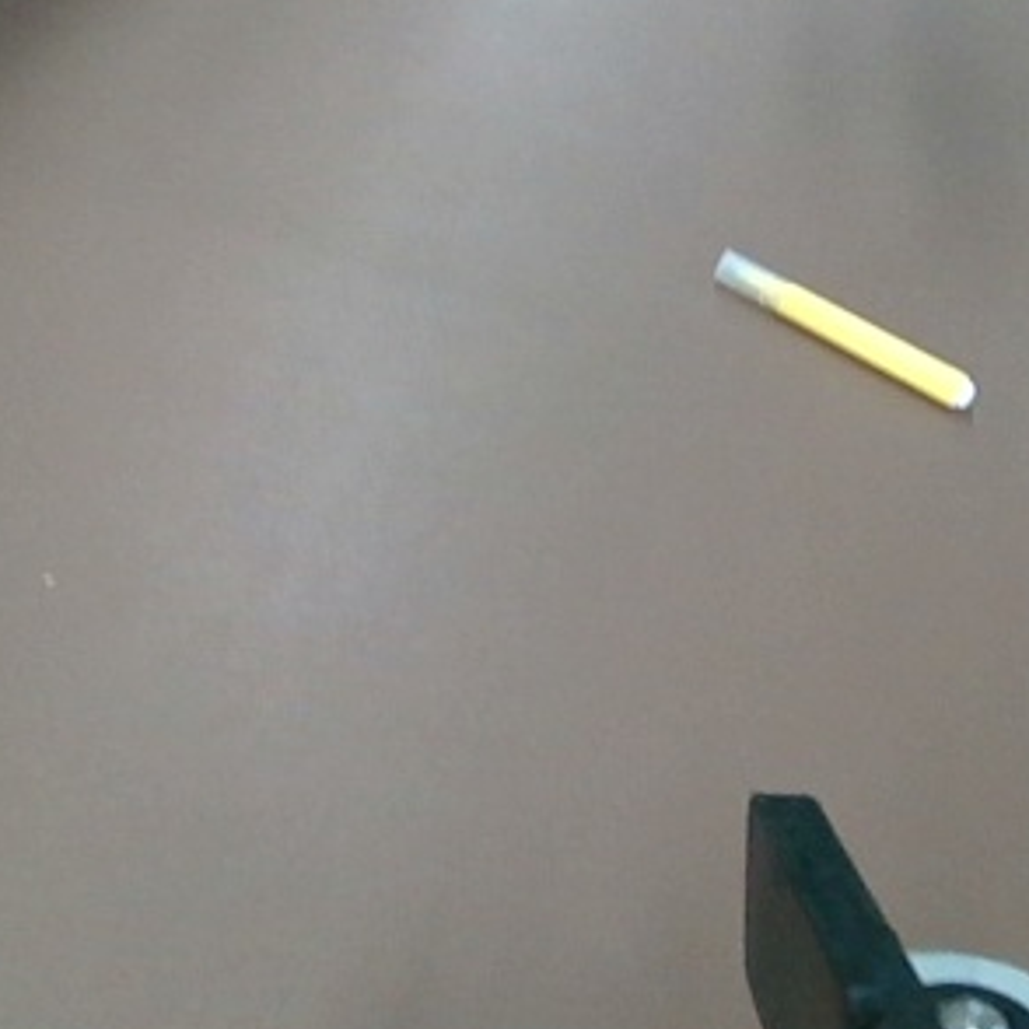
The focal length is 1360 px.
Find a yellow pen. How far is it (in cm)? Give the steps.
Location: (810, 313)
Edge pixels: (720, 266), (974, 399)
Apparent size = sqrt((974 - 720)**2 + (399 - 266)**2) = 287 px
True size ~ 13.2 cm
Distance from the camera = focal length * true size / apparent size = 1360 * 13.2 / 287 = 62.6 cm
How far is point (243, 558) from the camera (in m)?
0.501
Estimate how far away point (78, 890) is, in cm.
40.1
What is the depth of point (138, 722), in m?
0.444
